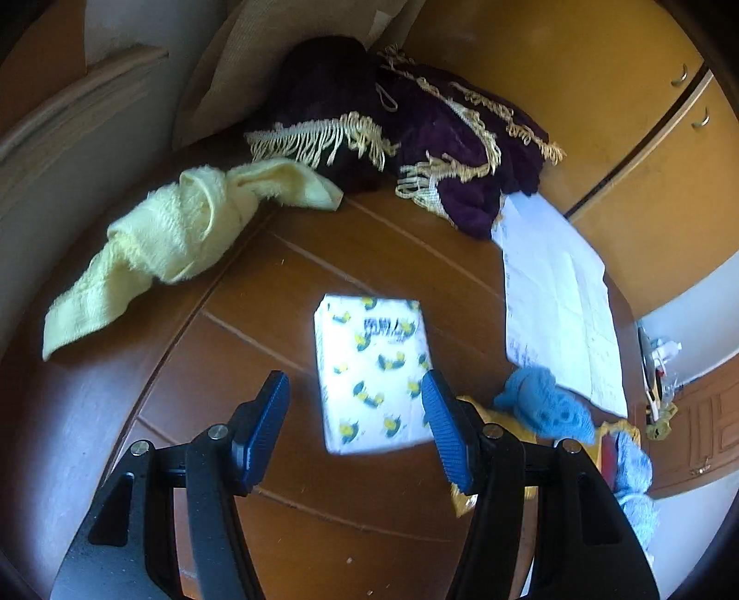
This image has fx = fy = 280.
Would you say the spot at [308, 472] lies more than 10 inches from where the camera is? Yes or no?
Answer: no
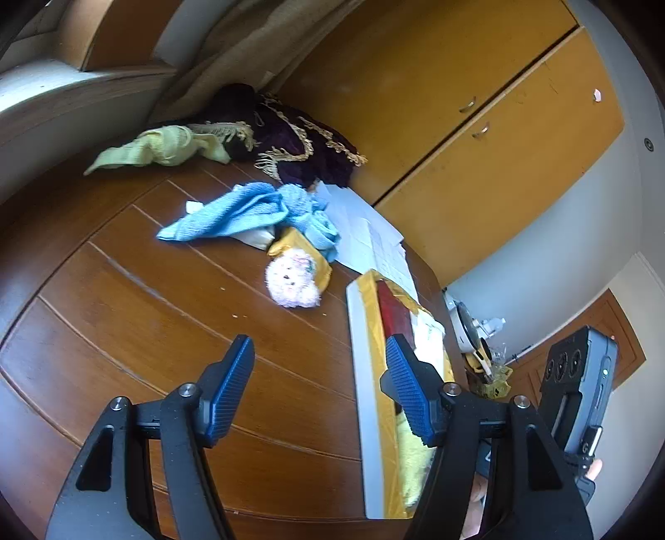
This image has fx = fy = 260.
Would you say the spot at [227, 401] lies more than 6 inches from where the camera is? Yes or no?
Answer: no
